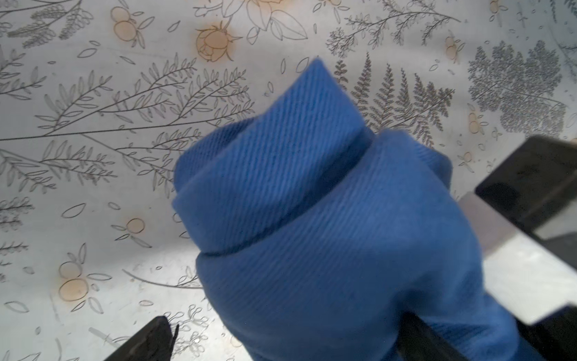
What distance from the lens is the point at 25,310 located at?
0.10 metres

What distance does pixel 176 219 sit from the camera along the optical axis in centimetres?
12.5

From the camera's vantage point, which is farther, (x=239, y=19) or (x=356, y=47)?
(x=356, y=47)

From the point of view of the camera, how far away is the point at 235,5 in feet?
0.43

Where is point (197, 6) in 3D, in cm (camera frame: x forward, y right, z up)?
(12.7, -4.9, 8.7)

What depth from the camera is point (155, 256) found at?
0.12 m

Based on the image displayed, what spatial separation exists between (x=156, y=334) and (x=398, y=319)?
8.7 cm

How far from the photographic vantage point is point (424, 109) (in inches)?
6.83

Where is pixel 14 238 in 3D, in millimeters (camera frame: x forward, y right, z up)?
(103, -130, -26)

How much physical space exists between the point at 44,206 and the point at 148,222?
4.6 cm

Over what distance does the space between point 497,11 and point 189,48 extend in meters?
0.23

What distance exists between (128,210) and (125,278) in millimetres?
34

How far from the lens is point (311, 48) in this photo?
0.15 meters

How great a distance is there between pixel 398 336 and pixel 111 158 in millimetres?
148

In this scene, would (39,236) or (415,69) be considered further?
(415,69)

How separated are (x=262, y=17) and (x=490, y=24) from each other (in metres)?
0.18

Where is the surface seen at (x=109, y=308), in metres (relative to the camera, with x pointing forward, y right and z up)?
(0.116, -0.094, -0.063)

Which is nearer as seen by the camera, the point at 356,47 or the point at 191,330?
the point at 191,330

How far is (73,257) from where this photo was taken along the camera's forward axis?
111 mm

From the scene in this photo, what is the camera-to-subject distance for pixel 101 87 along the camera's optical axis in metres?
0.11

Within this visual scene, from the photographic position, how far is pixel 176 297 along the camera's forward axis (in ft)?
0.41
